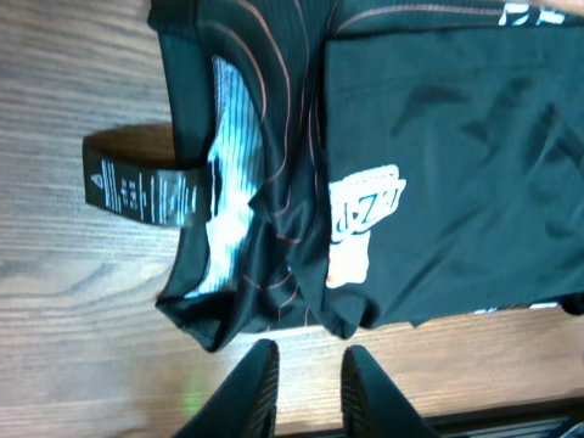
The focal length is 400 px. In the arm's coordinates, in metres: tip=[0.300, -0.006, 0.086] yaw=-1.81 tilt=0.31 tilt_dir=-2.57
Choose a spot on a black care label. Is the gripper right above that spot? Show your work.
Black care label: pixel (158, 196)
Going straight down, the gripper lands at: (267, 188)
Offset right in the picture ≈ -0.041 m
Offset up in the picture ≈ -0.003 m
Picture right, in the arm's axes = (cos(yaw), sin(yaw)) = (cos(-1.81), sin(-1.81)) = (-0.237, -0.972)
Picture up, in the arm's axes = (-sin(yaw), cos(yaw)) = (0.972, -0.237)
Move = offset right × picture right + offset up × picture up = -0.041 × (-0.237, -0.972) + (-0.003) × (0.972, -0.237) = (0.007, 0.041) m
New position = tip + move = (0.300, -0.006) + (0.007, 0.041) = (0.307, 0.035) m
Distance to move = √(0.007² + 0.041²) = 0.042 m
Lined up (within 0.02 m)? 0.042 ≥ 0.02, so no
